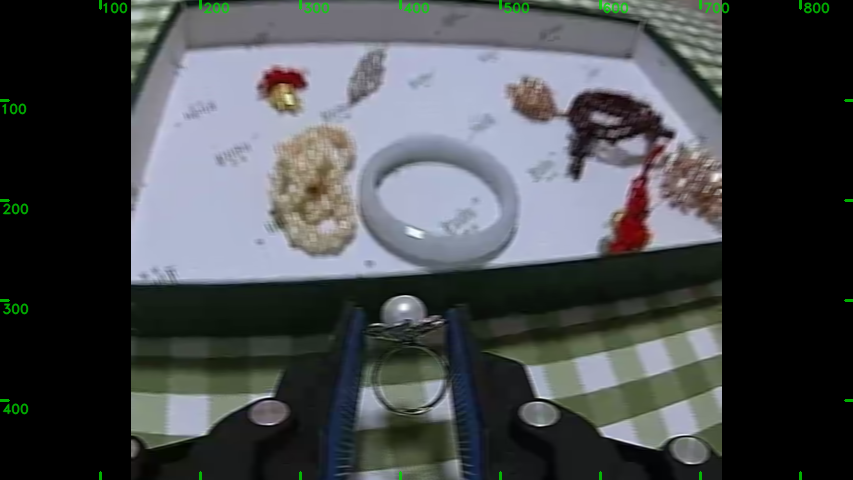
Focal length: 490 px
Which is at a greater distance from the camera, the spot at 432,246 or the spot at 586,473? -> My answer is the spot at 432,246.
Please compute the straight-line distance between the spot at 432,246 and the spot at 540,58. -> About 19 cm apart.
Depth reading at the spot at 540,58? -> I'd say 32 cm.
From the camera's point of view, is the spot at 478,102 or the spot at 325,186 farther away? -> The more distant is the spot at 478,102.
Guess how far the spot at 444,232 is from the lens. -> 20 cm or so.
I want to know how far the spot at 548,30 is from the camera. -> About 32 cm.
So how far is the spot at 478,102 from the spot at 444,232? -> Estimated: 10 cm.
